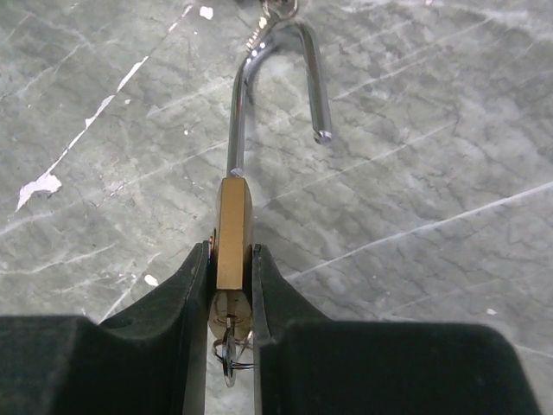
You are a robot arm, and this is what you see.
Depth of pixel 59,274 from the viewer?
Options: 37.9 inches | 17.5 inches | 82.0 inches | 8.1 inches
8.1 inches

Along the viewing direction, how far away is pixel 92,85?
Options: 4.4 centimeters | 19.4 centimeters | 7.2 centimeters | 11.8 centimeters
19.4 centimeters

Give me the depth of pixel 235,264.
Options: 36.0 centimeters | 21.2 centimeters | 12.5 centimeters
12.5 centimeters

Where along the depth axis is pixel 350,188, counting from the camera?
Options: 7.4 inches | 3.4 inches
7.4 inches

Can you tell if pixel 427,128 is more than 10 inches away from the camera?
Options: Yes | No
No

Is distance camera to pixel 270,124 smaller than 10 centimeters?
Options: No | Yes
No

